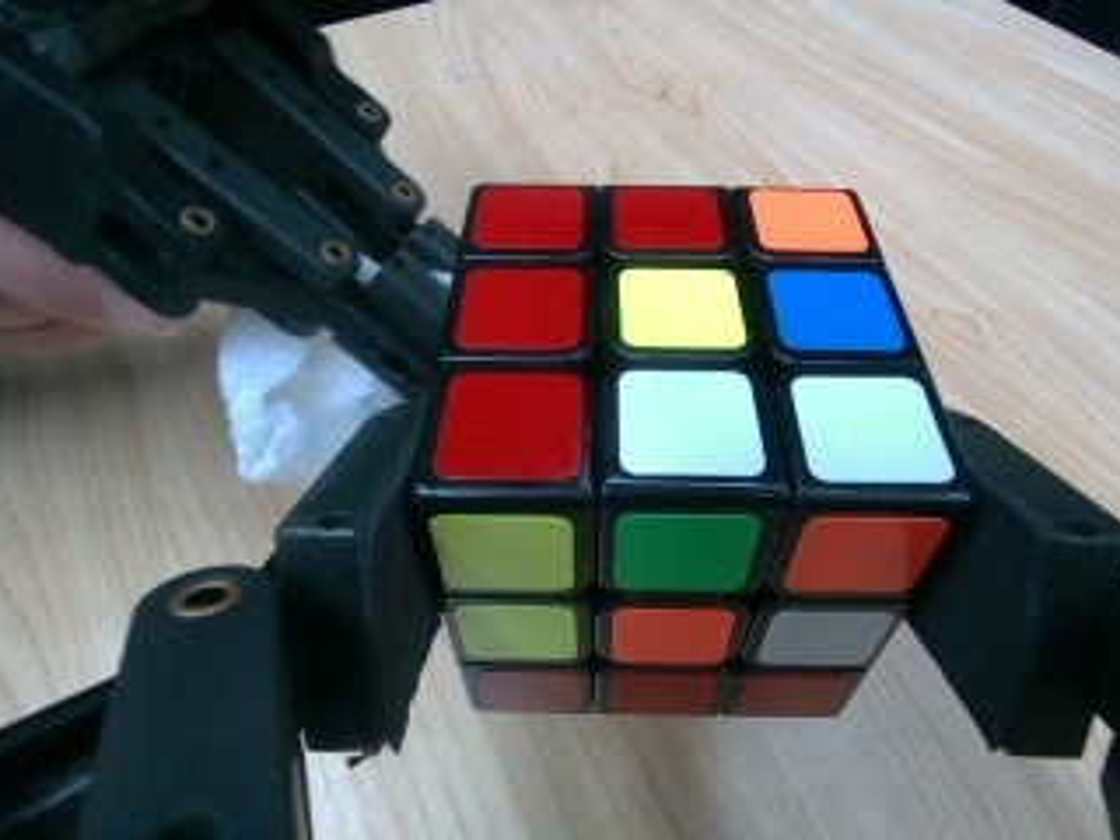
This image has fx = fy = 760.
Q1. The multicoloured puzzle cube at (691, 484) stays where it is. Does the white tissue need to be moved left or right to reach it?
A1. Right.

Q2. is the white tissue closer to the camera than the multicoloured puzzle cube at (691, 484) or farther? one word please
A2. Farther.

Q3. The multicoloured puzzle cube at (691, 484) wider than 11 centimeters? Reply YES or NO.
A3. NO.

